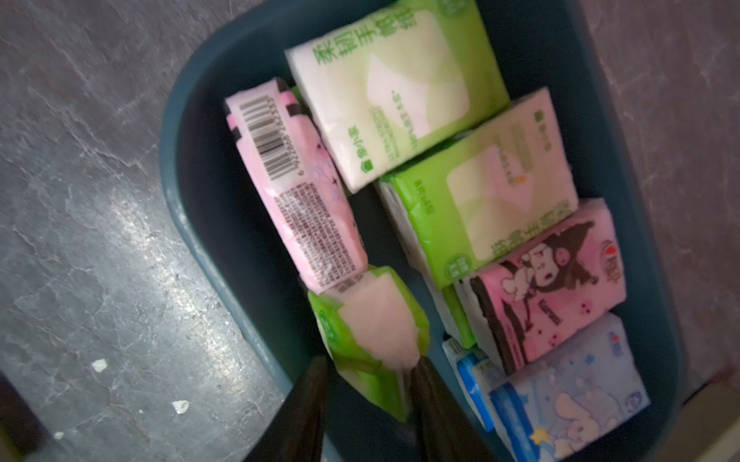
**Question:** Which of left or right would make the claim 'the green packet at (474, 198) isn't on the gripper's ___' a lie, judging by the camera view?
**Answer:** Right

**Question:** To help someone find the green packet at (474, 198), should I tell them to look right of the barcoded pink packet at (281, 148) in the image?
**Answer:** Yes

